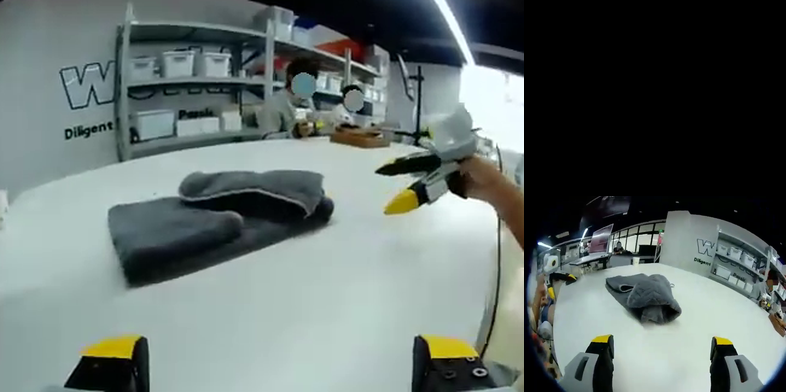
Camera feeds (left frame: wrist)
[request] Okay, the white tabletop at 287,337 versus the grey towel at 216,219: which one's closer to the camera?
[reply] The white tabletop
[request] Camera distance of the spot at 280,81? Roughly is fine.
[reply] 3.1 m
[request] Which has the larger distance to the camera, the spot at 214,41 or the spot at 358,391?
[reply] The spot at 214,41
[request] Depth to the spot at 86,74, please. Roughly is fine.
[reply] 1.9 m
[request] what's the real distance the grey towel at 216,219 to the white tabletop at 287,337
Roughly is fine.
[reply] 0.2 m
